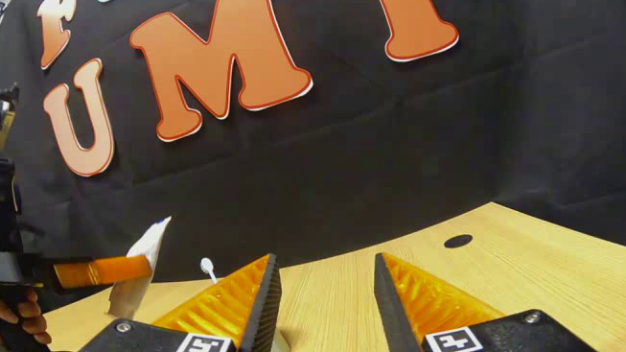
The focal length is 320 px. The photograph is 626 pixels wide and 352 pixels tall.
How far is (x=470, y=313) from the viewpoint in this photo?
0.091m

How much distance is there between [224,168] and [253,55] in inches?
10.61

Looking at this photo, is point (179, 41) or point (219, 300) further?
point (179, 41)

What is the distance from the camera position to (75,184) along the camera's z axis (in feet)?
2.277

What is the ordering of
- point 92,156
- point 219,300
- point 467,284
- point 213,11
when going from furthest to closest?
1. point 92,156
2. point 213,11
3. point 467,284
4. point 219,300

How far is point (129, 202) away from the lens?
2.253ft

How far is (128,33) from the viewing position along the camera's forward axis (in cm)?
56.4

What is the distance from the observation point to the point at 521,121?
514 mm

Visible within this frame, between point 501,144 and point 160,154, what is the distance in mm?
741

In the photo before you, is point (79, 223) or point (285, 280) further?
point (79, 223)

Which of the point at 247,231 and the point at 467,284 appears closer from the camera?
the point at 467,284

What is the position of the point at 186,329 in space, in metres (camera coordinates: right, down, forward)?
(-0.043, 0.063, 0.088)

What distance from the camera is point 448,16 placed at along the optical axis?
476mm

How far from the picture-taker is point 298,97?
56.3 cm

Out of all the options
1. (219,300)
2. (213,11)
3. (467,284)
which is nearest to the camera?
(219,300)

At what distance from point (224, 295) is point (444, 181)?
1.835ft

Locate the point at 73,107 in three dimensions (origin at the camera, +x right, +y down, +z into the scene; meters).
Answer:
(-0.666, -0.176, 0.636)

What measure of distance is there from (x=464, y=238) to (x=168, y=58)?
717 millimetres

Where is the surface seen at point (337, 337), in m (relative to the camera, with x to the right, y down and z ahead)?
(0.030, 0.237, 0.342)

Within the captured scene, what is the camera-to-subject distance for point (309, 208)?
24.81 inches

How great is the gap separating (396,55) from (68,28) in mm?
921

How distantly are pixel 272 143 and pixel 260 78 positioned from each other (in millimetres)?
148

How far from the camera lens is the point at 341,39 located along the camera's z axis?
1.710 ft
